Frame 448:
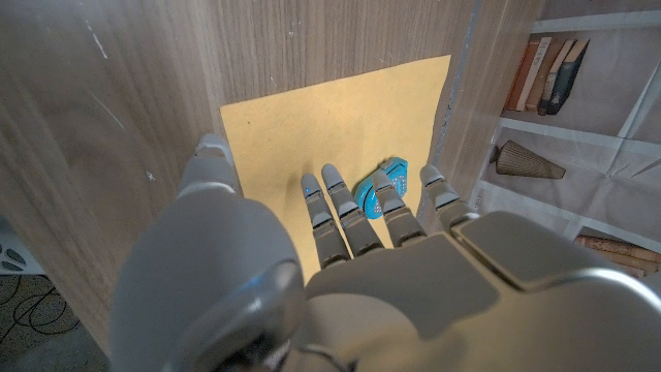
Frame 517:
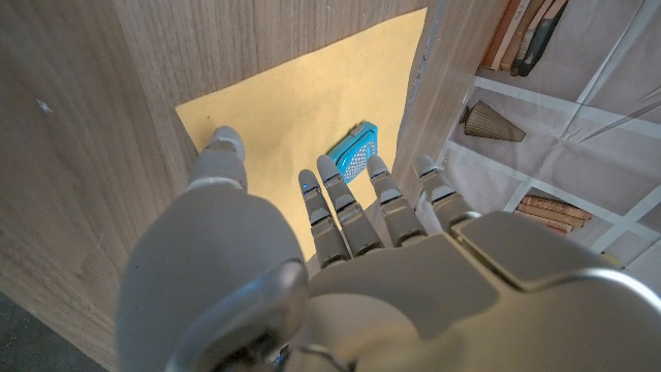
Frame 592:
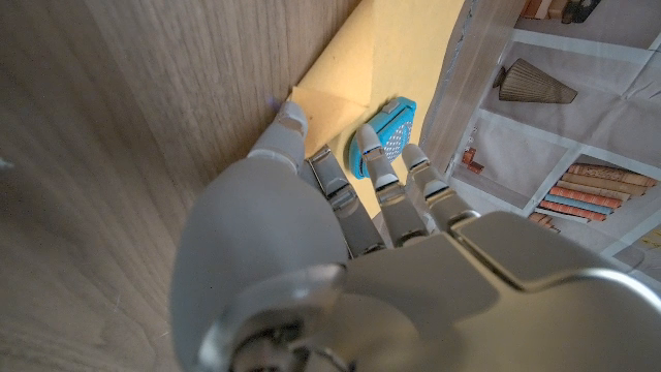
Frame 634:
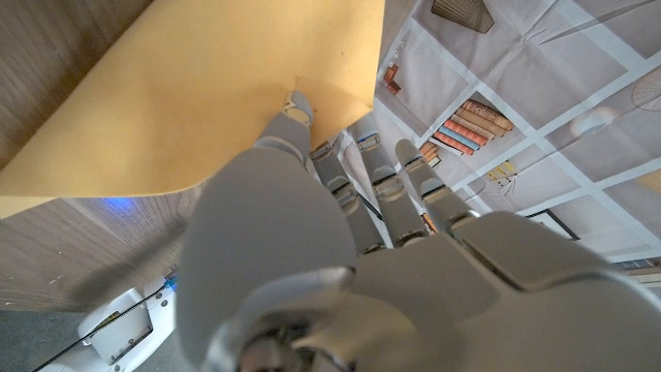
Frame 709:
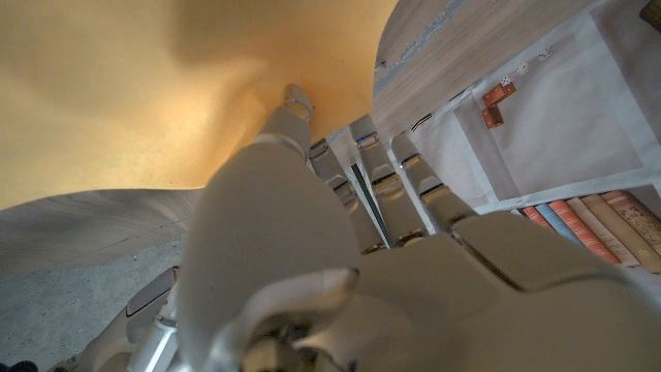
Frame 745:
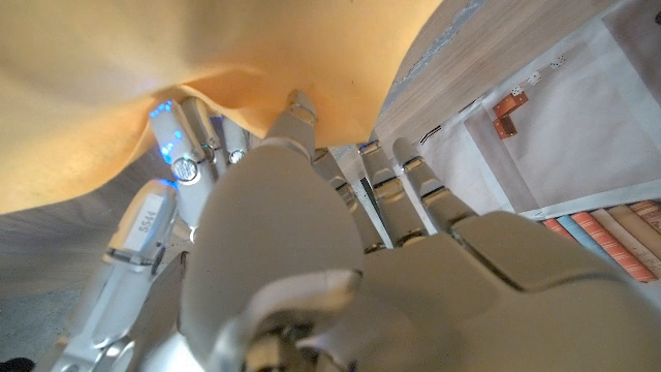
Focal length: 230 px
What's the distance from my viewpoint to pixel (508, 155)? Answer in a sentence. It's about 39.6 centimetres away.
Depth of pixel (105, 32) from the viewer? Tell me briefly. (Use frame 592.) About 8.1 centimetres from the camera.
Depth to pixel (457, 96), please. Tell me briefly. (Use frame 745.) Close to 33.9 centimetres.
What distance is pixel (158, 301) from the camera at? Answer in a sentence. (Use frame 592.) Its depth is about 16.0 centimetres.
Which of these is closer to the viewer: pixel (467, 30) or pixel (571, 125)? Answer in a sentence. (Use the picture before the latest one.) Pixel (467, 30) is closer.
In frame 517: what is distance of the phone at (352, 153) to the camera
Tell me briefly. Roughly 29.4 centimetres.
